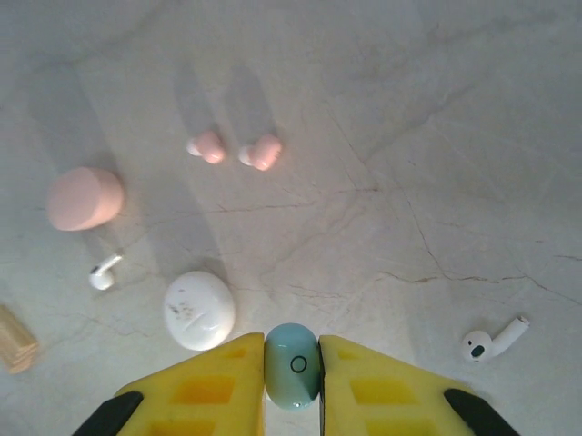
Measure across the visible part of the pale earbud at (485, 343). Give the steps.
Physical size ≈ 3.0 cm
Edge pixels: (461, 351), (524, 331)
Apparent size = √((524 - 461)² + (351 - 331)²) = 66 px
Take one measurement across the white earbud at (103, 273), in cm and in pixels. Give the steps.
Physical size ≈ 2.6 cm
Edge pixels: (98, 288), (110, 256)
Apparent size = √((110 - 98)² + (288 - 256)²) = 34 px
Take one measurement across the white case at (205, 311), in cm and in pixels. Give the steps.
Physical size ≈ 4.8 cm
Edge pixels: (163, 311), (235, 311)
Apparent size = 235 - 163 = 72 px
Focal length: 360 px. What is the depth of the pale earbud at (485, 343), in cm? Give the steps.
Depth = focal length × physical size / apparent size = 360 × 3.0 / 66 = 16.4 cm
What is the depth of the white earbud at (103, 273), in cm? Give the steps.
Depth = focal length × physical size / apparent size = 360 × 2.6 / 34 = 27.5 cm
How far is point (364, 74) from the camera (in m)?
0.20
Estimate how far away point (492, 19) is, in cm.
17.1
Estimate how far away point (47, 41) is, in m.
0.30
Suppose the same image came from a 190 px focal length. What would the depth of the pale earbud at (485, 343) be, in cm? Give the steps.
Depth = focal length × physical size / apparent size = 190 × 3.0 / 66 = 8.6 cm
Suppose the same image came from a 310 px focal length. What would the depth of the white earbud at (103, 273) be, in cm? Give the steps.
Depth = focal length × physical size / apparent size = 310 × 2.6 / 34 = 23.7 cm
